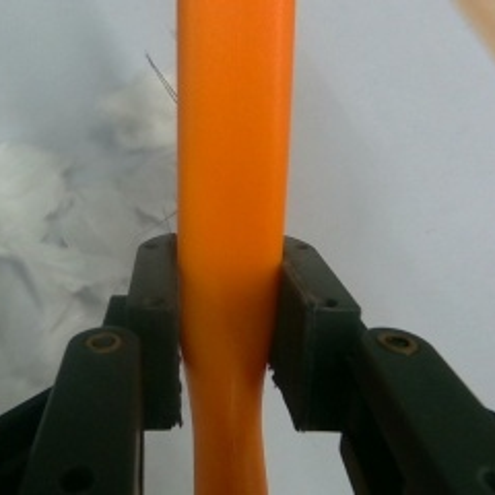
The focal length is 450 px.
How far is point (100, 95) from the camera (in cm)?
21.2
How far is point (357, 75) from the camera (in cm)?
23.8
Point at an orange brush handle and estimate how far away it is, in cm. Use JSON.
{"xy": [234, 31], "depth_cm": 8.0}
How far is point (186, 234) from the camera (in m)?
0.090
